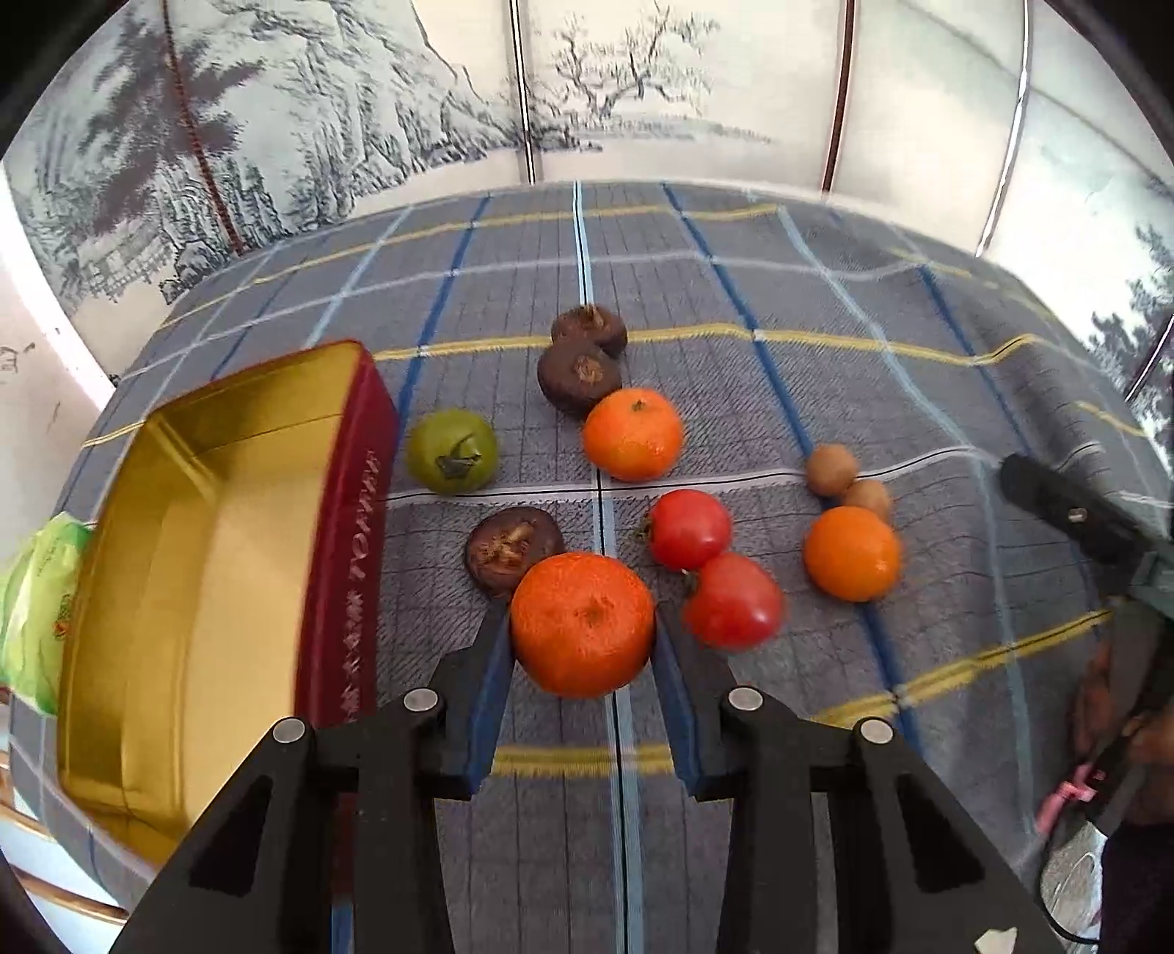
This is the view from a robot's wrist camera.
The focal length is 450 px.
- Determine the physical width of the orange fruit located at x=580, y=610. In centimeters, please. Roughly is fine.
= 3
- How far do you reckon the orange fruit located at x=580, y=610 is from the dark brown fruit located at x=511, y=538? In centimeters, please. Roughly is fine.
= 7
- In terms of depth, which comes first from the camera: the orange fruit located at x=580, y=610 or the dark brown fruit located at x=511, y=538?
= orange fruit
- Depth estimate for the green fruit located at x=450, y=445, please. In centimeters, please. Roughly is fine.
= 18
